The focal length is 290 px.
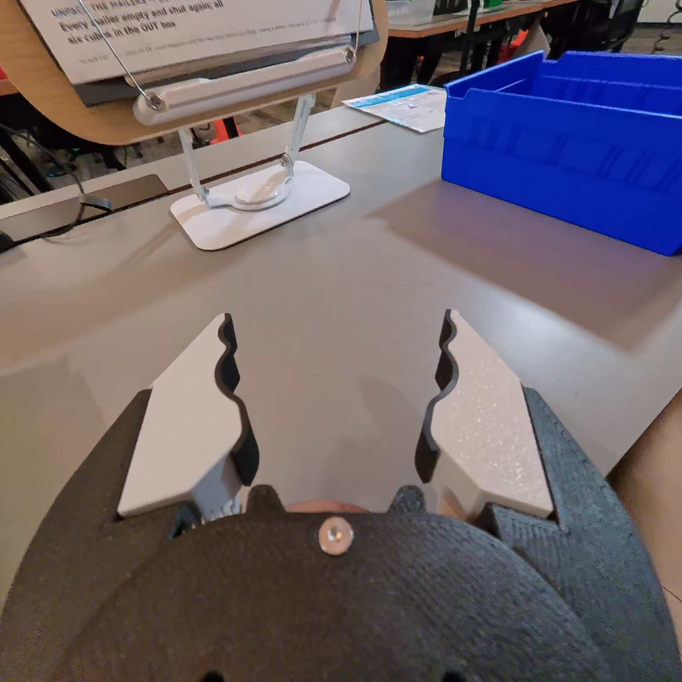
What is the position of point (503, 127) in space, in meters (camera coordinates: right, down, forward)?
(0.178, -0.234, 0.315)

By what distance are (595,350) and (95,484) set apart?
0.29m

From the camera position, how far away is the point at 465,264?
0.29m

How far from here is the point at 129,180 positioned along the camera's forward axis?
495 mm

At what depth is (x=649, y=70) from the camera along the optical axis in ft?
1.10

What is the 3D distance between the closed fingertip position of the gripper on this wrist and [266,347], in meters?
0.11

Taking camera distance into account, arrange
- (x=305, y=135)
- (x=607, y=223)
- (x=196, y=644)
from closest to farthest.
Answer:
(x=196, y=644)
(x=607, y=223)
(x=305, y=135)

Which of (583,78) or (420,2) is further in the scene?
(420,2)

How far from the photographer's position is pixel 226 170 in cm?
48.9

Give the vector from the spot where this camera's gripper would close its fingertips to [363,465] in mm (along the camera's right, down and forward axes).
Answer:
(14, 92, 26)

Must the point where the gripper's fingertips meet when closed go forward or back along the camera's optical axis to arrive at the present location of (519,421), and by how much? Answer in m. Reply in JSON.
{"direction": "back", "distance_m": 0.076}

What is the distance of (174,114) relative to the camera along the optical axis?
233mm

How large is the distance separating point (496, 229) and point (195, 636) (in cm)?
38.3

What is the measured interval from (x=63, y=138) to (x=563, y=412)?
2.46 meters

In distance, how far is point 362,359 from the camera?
22.8 centimetres

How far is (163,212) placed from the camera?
412 mm

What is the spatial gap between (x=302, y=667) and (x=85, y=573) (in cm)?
4.0

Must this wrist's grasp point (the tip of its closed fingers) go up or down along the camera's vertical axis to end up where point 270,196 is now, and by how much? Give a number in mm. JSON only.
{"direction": "up", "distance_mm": 183}

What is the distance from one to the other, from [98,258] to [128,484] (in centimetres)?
40.6

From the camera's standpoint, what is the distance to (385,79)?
2.17 m

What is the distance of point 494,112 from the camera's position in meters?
0.31

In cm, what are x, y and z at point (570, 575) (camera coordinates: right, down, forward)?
(3.9, 4.0, 4.9)

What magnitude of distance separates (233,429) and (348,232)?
0.31 meters

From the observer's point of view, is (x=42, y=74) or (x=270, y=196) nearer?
(x=42, y=74)

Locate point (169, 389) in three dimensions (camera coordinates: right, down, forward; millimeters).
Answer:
(-52, 15, 86)

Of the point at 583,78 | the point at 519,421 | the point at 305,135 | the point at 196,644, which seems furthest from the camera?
the point at 305,135

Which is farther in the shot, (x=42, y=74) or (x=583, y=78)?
(x=583, y=78)
